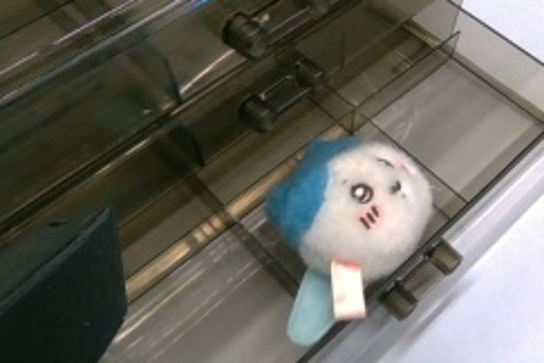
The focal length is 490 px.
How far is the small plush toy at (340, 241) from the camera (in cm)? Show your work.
Physical span ≈ 5.0 cm
Endpoints: (273, 189), (385, 275)
Apparent span = √((385 − 273)² + (275 − 189)²) = 141 px
Depth = focal length × physical span / apparent span = 490 × 5.0 / 141 = 17.4 cm
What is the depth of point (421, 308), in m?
0.19
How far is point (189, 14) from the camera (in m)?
0.13
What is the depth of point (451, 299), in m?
0.19
